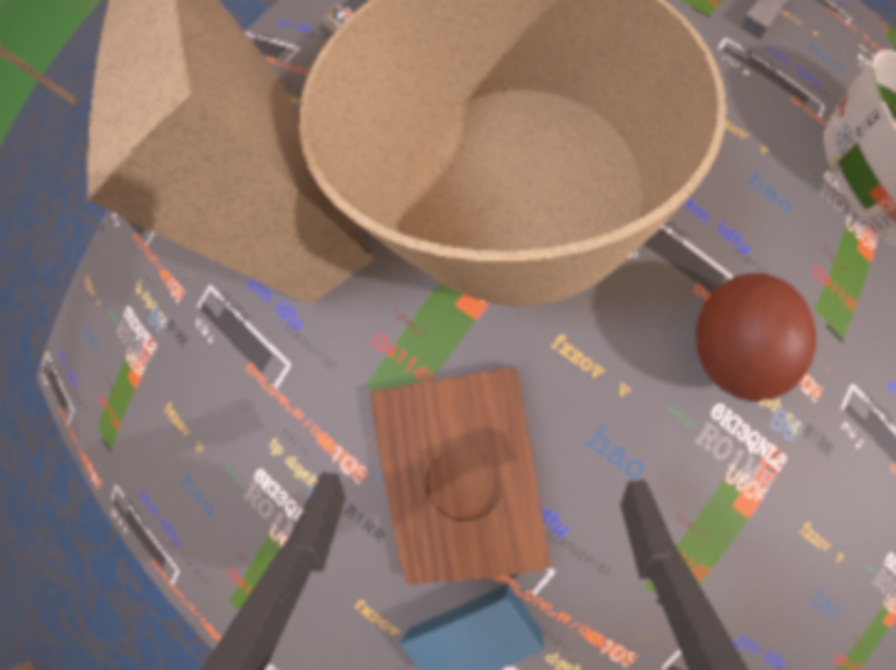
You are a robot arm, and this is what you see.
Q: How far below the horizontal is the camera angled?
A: 75°.
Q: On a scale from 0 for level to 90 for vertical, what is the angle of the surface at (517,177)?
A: 0°.
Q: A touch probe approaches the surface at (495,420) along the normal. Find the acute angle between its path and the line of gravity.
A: 0°.
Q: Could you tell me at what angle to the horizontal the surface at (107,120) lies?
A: 0°.
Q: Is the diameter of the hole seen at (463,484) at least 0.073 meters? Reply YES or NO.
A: NO.
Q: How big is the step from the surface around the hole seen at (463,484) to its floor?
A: 0.003 meters.
